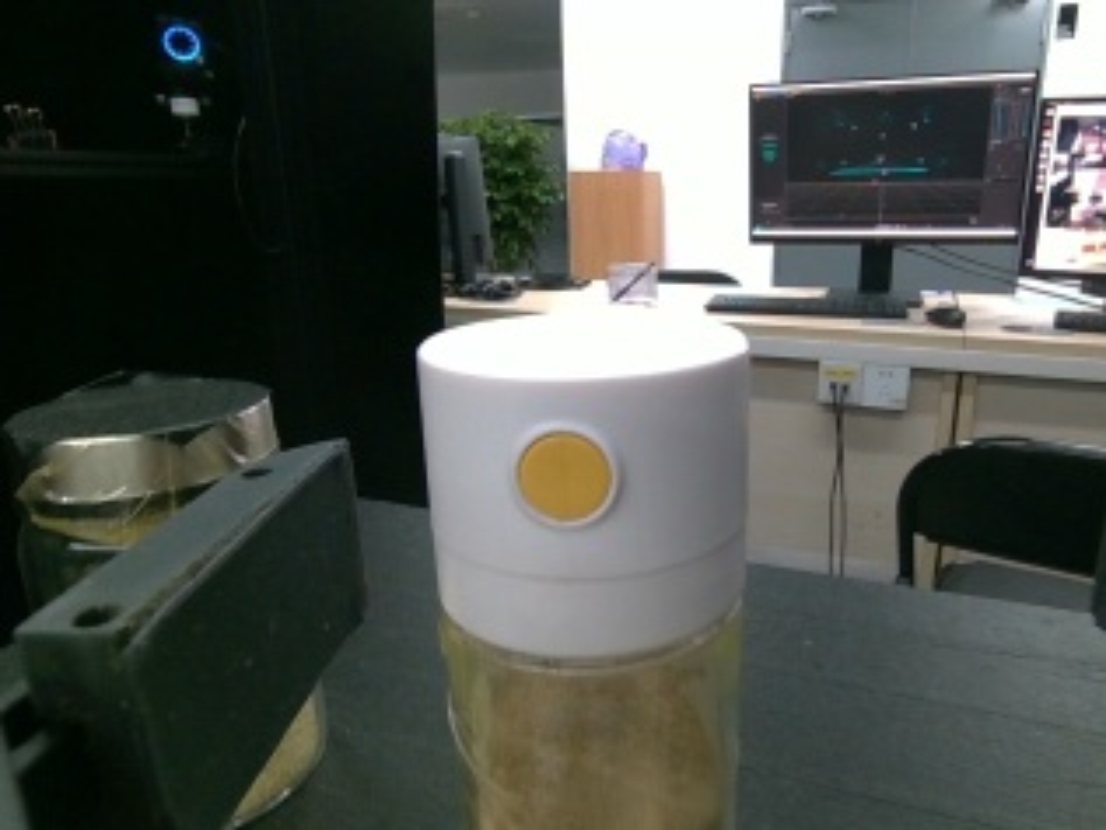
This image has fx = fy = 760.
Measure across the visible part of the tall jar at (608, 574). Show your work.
Real span: about 5.3 cm
Endpoints: (439, 574), (743, 574)
Span in the image = 743 - 439 = 304 px
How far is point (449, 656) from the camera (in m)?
0.139
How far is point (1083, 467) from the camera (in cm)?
73.1
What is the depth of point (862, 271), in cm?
182.9
